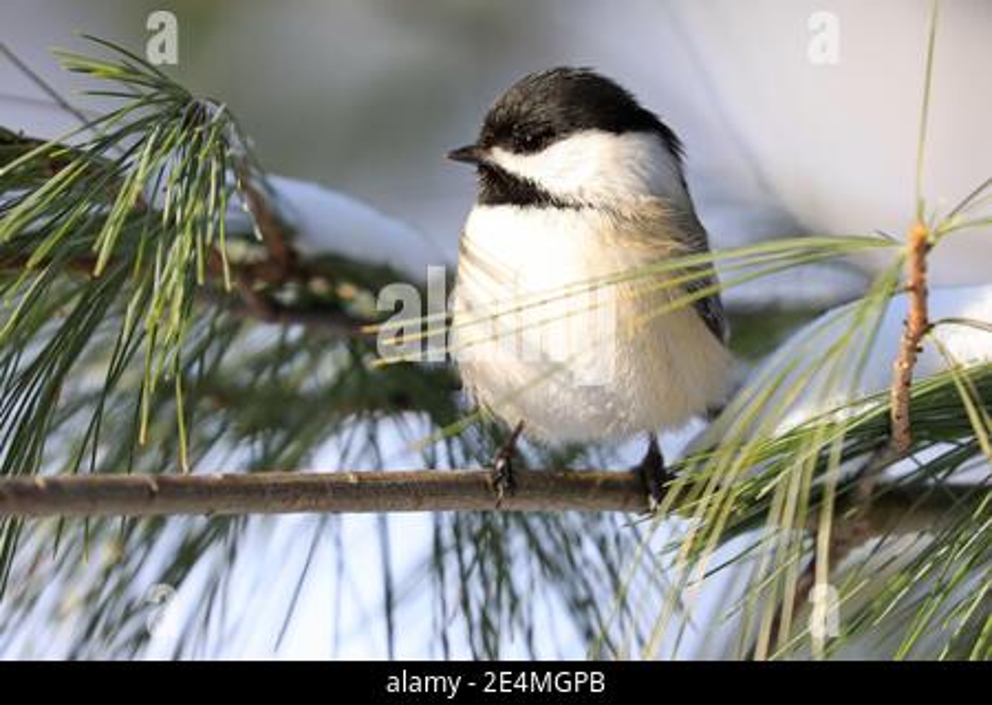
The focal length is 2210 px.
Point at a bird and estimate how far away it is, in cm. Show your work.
Position in the image: (585, 274)
Edge pixels: (558, 71), (651, 507)
Span in the image = sqrt((651 - 558)**2 + (507 - 71)**2) = 446 px
Actual span ~ 7.8 cm
Distance = focal length * actual span / span in the image = 2210 * 7.8 / 446 = 38.7 cm
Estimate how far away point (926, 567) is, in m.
0.287
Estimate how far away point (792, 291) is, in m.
0.417
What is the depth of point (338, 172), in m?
0.506
